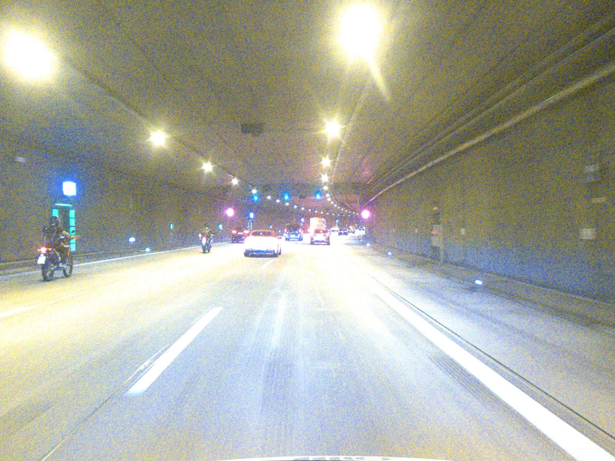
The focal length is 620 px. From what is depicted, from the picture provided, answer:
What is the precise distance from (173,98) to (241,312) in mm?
8261

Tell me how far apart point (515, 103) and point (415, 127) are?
8791 millimetres

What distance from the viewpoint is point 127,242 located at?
35.7m

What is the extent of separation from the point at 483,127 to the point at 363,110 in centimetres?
384

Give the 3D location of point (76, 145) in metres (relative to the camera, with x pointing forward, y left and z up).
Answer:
(25.91, 9.65, 3.38)

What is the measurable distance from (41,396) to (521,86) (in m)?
12.5

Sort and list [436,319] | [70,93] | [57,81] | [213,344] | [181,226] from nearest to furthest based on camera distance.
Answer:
[213,344], [436,319], [57,81], [70,93], [181,226]

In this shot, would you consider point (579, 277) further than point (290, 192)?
No

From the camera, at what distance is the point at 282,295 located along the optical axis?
14396 mm

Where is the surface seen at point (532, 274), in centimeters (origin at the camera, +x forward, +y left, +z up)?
(1558, -566, -106)

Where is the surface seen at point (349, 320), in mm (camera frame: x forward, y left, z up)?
(10497, -707, -1455)

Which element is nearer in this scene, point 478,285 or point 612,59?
point 612,59

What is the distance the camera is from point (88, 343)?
8318 millimetres

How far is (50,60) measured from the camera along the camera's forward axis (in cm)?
1322

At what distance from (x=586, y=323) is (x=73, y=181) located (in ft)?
77.0

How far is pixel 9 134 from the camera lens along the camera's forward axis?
2126 centimetres

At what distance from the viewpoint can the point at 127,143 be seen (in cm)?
2560

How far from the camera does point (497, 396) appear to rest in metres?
5.82

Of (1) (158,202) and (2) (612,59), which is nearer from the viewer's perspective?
(2) (612,59)

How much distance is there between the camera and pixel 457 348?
8162mm

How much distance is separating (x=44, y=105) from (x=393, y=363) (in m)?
14.5

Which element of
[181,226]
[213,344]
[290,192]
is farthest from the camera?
[290,192]

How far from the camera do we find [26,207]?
76.6 feet
